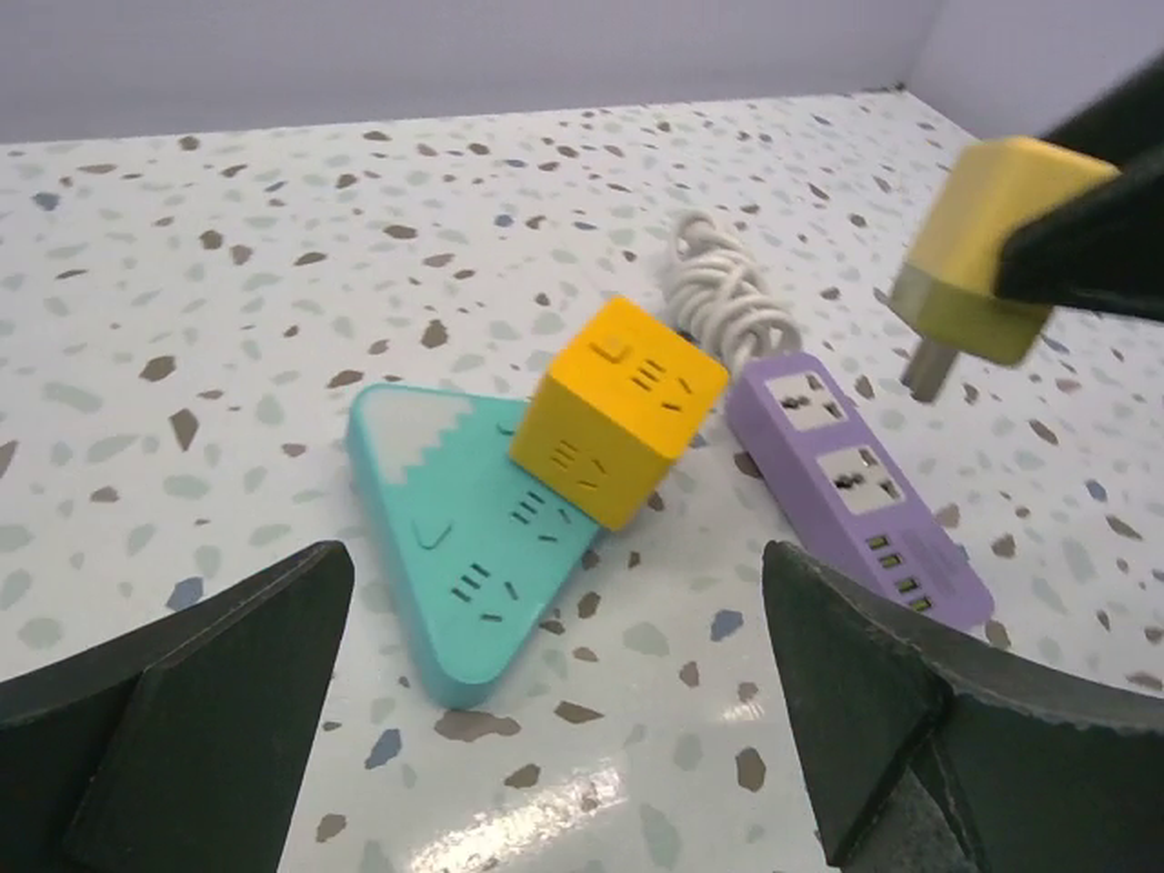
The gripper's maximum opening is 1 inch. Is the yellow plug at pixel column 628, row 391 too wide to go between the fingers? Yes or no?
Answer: Yes.
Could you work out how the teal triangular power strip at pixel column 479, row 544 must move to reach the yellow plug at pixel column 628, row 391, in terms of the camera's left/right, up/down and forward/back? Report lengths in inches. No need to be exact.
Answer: 2 inches to the right, then 2 inches up, then 1 inch back.
